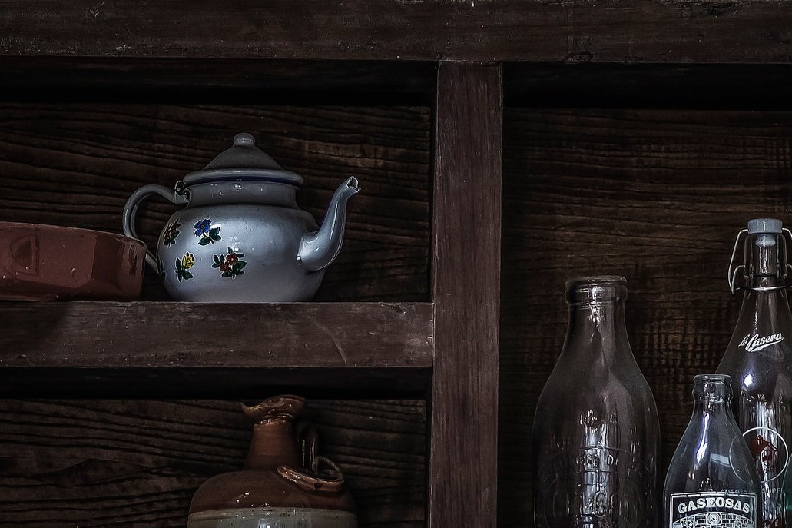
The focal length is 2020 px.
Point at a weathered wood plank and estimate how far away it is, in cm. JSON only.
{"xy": [466, 351], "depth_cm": 145.3}
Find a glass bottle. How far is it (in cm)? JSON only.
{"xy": [768, 387], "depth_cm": 154.2}
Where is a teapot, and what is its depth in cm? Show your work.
Location: (243, 230)
Edge pixels: (124, 230), (342, 233)
Apparent span = √((342 - 124)² + (233 - 230)²) = 218 px
True span ≈ 16.5 cm
Distance from the camera = focal length × true span / apparent span = 2020 × 16.5 / 218 = 152.9 cm
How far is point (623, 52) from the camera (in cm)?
149.2
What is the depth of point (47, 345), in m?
1.44
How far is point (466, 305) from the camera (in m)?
1.46
